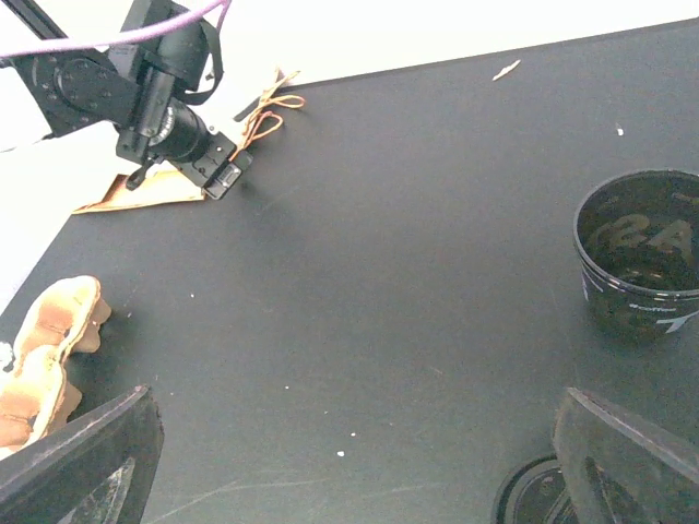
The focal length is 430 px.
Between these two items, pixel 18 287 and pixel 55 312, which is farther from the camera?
pixel 18 287

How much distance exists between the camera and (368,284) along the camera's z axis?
415mm

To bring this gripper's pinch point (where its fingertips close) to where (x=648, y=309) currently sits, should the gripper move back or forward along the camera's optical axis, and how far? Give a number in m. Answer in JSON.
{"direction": "forward", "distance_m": 0.148}

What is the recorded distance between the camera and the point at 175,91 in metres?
0.393

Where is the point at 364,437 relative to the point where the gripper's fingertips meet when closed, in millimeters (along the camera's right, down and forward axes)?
(12, 105, 243)

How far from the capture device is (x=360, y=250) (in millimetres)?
441

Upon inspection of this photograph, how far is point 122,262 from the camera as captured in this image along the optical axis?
0.590 metres

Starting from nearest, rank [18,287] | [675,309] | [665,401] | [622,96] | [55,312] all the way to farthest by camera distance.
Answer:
1. [675,309]
2. [665,401]
3. [622,96]
4. [55,312]
5. [18,287]

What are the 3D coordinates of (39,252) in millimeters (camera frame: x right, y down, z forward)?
(-536, -19, 742)

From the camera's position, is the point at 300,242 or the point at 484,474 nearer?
the point at 484,474

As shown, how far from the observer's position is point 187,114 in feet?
1.352

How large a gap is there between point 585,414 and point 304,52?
0.668 metres

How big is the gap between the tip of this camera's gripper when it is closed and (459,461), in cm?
24.8

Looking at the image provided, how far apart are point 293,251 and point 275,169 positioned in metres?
0.149

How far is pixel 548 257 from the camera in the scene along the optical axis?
1.182 feet

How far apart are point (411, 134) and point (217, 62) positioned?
226mm

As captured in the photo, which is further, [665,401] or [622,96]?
[622,96]

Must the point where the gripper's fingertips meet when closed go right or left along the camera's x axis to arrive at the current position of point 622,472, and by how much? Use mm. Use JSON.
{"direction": "right", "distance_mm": 44}

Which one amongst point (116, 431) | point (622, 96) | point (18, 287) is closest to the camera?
point (116, 431)

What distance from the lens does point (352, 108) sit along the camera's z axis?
578mm

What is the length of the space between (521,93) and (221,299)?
40.8cm

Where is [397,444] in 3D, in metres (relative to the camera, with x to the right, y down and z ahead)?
(0.040, 0.139, 0.326)

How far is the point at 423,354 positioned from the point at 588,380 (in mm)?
121

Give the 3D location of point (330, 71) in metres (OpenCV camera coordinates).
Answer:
(-0.023, -0.296, 0.657)

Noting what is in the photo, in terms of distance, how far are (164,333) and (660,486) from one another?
1.621 ft

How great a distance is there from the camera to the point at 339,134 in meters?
0.558

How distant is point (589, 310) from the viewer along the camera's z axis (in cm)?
32.5
